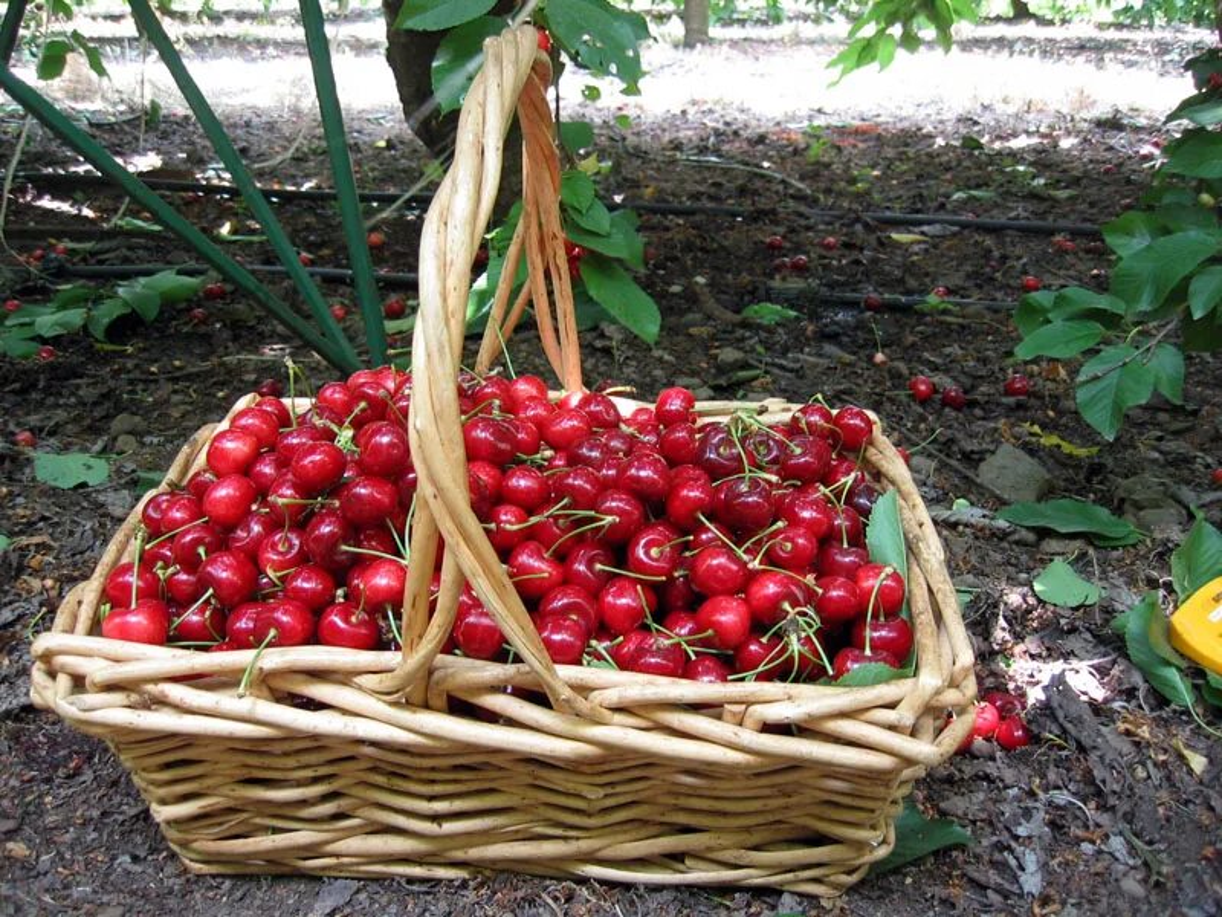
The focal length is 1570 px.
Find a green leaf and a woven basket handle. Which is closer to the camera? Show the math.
Green leaf: at (1071, 518), depth ≈ 95.0 cm
Woven basket handle: at (446, 344), depth ≈ 61.0 cm
Compare the depths: 61.0 < 95.0
Closer to the camera: woven basket handle
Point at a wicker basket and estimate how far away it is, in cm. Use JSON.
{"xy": [521, 754], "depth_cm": 64.3}
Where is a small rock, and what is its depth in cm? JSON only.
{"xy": [1015, 476], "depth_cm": 101.4}
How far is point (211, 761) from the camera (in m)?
0.670
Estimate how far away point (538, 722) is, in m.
0.633
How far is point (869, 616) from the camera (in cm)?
67.6
